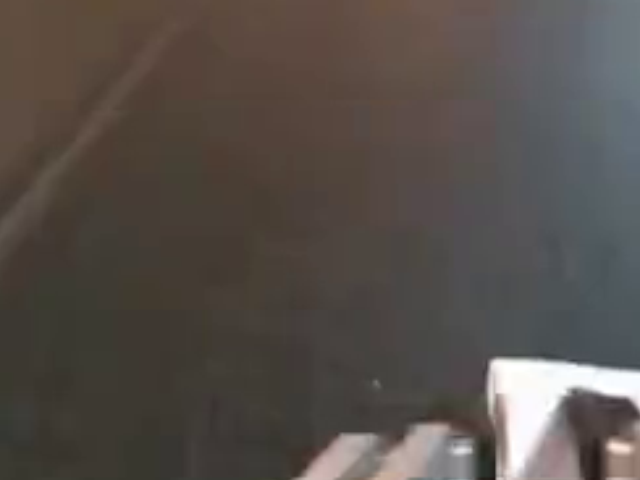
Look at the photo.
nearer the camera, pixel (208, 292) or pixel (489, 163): Pixel (208, 292)
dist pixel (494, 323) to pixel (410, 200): 2.7 inches
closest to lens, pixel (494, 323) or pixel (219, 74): Pixel (494, 323)
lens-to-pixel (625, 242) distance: 11.7 inches
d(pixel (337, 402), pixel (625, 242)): 4.8 inches
